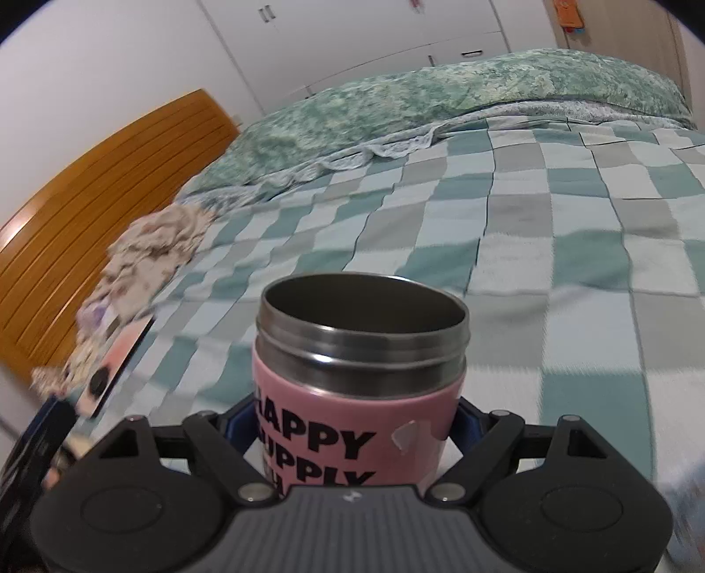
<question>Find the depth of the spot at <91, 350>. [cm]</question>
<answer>82.2 centimetres.</answer>
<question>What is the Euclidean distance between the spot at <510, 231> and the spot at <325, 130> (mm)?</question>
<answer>804 millimetres.</answer>
